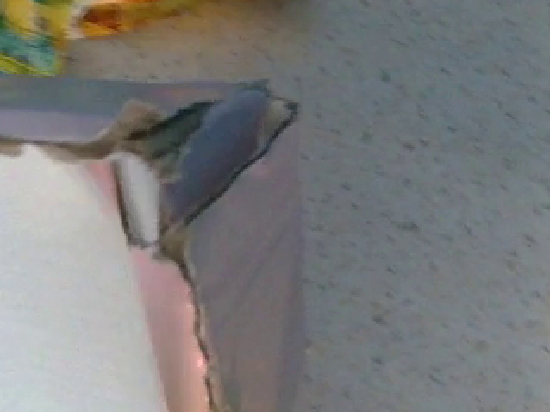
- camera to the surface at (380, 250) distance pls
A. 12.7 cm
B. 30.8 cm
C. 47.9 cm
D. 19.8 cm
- B. 30.8 cm
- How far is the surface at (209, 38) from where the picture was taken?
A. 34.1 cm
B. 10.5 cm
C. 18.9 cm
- A. 34.1 cm
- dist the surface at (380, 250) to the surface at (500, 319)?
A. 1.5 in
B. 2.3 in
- B. 2.3 in
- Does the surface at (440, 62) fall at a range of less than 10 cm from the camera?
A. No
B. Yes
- A. No
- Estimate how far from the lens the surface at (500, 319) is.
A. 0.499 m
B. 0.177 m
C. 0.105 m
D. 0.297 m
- D. 0.297 m
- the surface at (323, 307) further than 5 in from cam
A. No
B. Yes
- B. Yes
